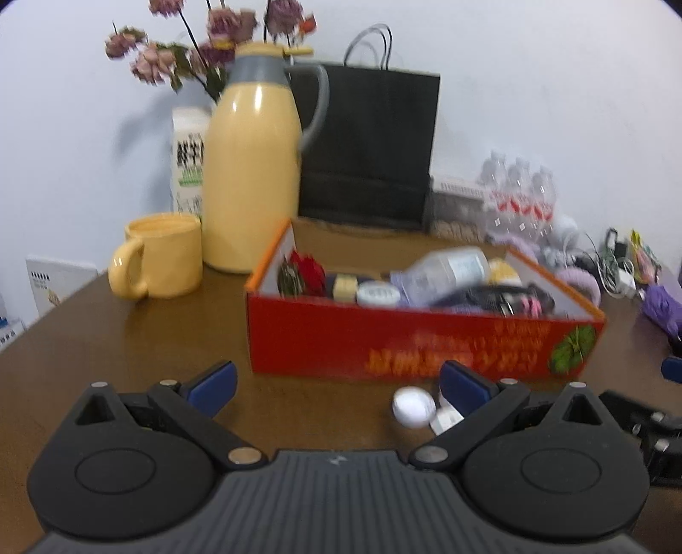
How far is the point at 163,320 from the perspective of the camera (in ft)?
0.929

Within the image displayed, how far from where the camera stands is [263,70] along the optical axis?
0.331 meters

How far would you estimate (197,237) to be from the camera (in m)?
0.340

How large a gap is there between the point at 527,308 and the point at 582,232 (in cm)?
60.8

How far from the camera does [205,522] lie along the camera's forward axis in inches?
1.49

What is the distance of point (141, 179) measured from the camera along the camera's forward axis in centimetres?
61.6

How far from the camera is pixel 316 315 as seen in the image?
0.209 metres

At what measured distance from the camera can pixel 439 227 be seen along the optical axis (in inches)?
20.48

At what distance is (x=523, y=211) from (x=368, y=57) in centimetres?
44.1

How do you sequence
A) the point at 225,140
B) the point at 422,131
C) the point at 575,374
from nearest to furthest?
the point at 575,374 → the point at 225,140 → the point at 422,131

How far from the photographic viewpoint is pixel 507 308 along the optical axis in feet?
0.756

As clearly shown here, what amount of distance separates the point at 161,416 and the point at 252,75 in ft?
1.317

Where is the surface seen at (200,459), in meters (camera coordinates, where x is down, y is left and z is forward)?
(0.036, 0.029, 0.054)

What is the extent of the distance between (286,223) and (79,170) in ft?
2.330

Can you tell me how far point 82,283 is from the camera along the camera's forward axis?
0.721 metres

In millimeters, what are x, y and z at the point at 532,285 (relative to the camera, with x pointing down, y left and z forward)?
(1, -250, 360)

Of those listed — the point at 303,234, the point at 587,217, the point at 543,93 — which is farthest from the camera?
the point at 587,217

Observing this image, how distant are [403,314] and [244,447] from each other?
160 millimetres

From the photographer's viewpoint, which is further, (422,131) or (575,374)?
(422,131)

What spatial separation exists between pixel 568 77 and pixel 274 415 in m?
0.861

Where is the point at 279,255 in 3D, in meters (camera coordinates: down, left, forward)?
(-0.030, 0.060, 0.315)

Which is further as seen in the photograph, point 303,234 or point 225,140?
point 303,234

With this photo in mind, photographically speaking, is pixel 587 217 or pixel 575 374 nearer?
pixel 575 374
